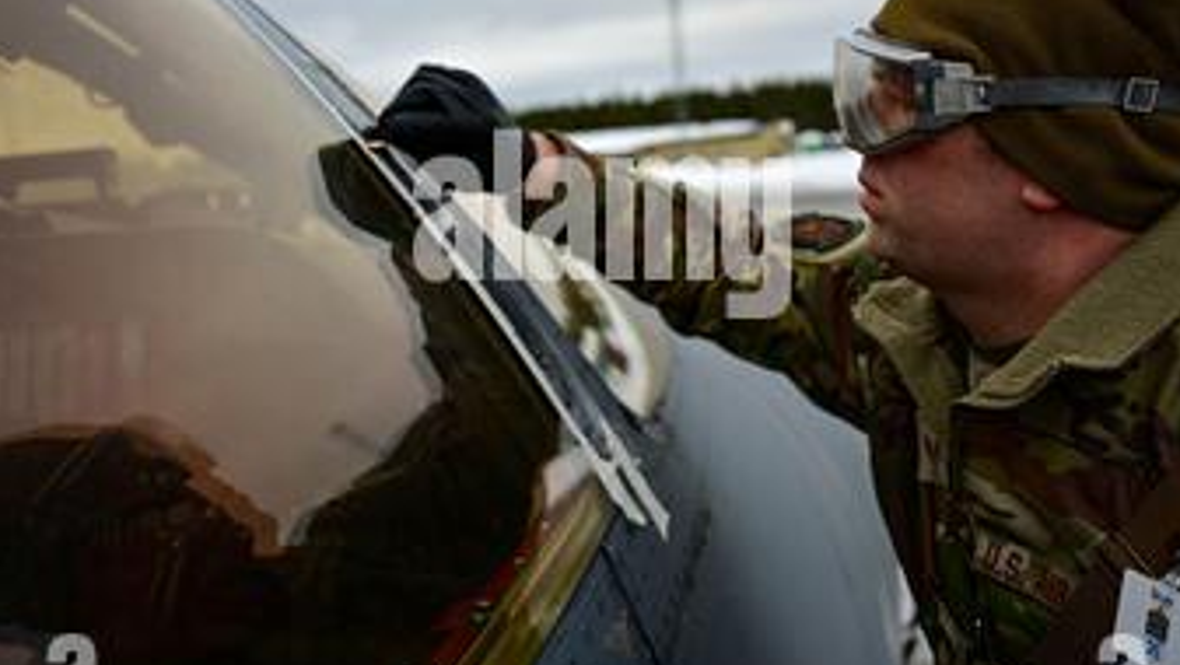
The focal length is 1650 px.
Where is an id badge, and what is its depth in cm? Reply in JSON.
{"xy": [1153, 663], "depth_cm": 91.2}
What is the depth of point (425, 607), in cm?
88.0
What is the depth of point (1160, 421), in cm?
93.3
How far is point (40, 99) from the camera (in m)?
0.864
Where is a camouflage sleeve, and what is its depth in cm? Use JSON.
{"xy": [719, 271], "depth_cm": 125.3}
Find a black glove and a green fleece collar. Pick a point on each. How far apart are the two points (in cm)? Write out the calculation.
Black glove: pixel (449, 120), depth ≈ 111.2 cm
Green fleece collar: pixel (1090, 309), depth ≈ 98.0 cm
Gap across the image ≈ 41.3 cm
Depth gap = 111.2 − 98.0 = 13.2 cm
Straight-line distance = √(gap across the image² + depth gap²) = √(41.3² + 13.2²) = 43.4 cm
